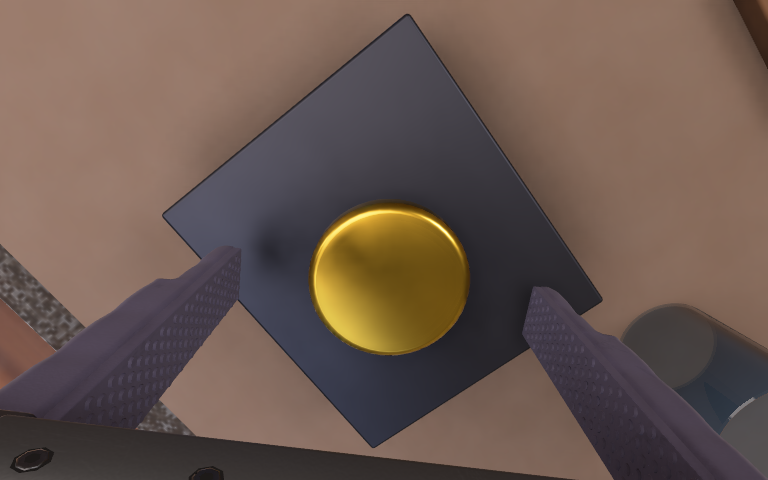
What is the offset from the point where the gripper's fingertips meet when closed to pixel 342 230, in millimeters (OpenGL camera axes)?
(-18, 27, 17)

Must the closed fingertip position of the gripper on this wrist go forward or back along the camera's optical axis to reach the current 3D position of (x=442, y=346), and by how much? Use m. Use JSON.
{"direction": "forward", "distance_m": 0.036}

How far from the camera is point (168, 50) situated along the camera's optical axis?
0.261 m

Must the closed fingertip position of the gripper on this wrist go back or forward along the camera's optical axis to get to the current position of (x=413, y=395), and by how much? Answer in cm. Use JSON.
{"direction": "forward", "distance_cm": 4.4}

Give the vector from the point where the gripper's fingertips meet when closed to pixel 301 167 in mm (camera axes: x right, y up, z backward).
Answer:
(-39, 57, -11)

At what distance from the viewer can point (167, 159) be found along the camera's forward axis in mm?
277

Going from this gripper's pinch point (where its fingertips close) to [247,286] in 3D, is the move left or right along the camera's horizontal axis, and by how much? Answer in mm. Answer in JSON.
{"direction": "left", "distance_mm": 70}

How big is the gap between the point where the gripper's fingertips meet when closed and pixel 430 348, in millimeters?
55

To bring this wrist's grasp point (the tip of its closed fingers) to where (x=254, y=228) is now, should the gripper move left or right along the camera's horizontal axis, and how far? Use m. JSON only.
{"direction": "left", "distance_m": 0.064}

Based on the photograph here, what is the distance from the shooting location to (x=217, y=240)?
0.745ft

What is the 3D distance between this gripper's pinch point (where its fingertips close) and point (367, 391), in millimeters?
73

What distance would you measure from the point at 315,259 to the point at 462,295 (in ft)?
0.211

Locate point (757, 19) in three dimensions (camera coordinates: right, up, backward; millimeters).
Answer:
(201, 118, -249)

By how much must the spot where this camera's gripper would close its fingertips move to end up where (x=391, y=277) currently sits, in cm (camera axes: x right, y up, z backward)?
(0.3, 0.7, 1.2)

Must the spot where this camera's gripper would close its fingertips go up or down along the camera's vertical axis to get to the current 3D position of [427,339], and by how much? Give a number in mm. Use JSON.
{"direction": "down", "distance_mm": 20}

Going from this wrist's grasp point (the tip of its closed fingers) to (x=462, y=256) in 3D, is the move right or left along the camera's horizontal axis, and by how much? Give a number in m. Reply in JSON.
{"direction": "right", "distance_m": 0.032}

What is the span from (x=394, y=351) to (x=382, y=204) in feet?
0.216

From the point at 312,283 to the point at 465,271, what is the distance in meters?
0.065

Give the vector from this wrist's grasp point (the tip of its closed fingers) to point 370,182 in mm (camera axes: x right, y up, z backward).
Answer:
(-7, 51, -13)

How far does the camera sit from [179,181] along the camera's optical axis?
0.920 feet
